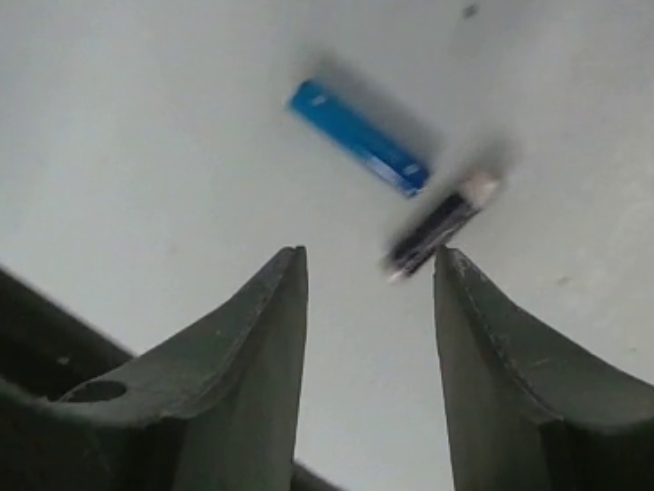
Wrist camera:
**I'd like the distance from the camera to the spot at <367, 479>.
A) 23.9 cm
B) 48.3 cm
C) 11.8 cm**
A

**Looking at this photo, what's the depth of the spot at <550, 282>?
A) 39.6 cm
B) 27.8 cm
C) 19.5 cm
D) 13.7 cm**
C

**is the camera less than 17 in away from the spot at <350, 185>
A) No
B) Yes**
B

